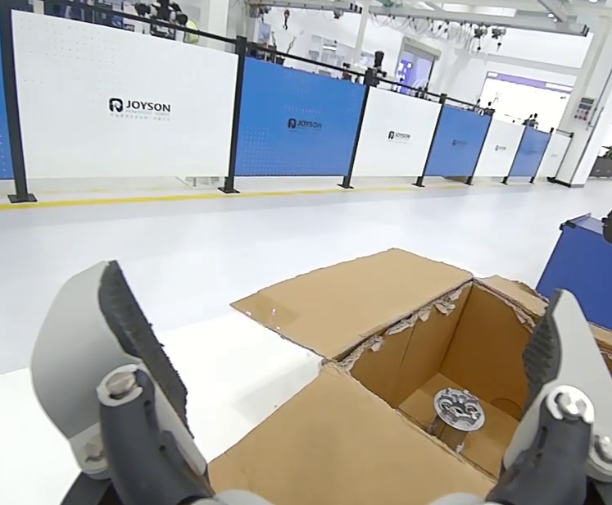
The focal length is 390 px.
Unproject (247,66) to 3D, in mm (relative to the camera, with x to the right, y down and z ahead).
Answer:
(-445, -1409, 3091)

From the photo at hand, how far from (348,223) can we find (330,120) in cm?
114.0

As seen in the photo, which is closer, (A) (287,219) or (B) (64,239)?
(B) (64,239)

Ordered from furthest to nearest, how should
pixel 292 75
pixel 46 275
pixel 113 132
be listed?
pixel 292 75 → pixel 113 132 → pixel 46 275

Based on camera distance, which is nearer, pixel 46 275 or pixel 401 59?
pixel 46 275

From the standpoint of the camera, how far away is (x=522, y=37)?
768.1cm

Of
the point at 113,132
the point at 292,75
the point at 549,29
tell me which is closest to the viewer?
the point at 113,132

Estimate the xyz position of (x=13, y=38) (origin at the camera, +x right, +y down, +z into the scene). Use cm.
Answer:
(-155.1, -113.5, 218.4)

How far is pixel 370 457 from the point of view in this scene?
226mm

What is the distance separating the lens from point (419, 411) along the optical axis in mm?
470

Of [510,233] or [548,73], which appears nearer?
[510,233]

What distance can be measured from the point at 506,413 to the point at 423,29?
9195mm

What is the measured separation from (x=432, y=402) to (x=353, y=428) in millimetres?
287

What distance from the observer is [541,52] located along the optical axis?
7.570 metres

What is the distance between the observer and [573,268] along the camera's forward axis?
1.158m

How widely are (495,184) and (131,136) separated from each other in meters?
5.915

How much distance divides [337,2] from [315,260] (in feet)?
24.308

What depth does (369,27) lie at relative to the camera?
8062 mm

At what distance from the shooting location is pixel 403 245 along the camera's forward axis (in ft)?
10.184

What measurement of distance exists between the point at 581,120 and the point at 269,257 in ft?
24.963

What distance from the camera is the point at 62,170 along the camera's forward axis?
8.553 ft

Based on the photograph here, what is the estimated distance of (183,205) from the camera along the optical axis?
293.8cm

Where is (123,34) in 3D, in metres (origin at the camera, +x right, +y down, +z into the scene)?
(-1.102, -1.318, 2.493)
